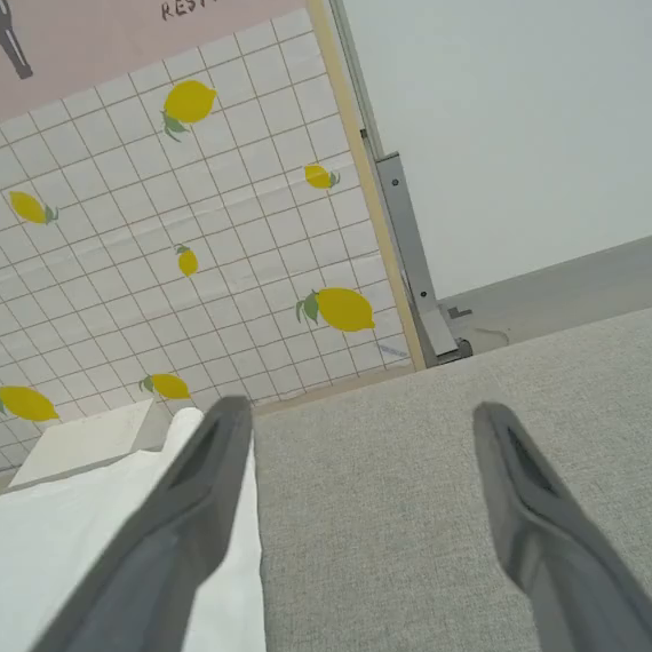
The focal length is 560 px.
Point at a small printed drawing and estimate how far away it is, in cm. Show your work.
Location: (344, 309)
Edges: (296, 309), (372, 309)
Span in pixels = 372 - 296 = 76 px
True span ~ 12.3 cm
Depth = focal length * true span / span in pixels = 560 * 12.3 / 76 = 90.6 cm
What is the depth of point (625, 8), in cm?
86.0
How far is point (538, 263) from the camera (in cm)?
108.4
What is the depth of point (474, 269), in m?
1.09
